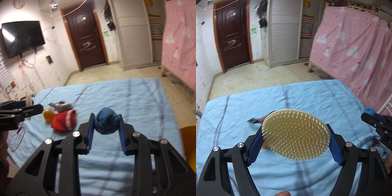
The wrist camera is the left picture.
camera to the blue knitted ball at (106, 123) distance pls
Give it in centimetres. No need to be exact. 10 cm
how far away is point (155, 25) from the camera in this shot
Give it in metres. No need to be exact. 1.28 m
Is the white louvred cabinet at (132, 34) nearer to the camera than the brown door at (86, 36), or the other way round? the white louvred cabinet
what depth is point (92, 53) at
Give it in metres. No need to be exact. 2.38 m
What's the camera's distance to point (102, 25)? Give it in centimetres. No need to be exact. 182 cm
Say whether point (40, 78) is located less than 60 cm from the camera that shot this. no
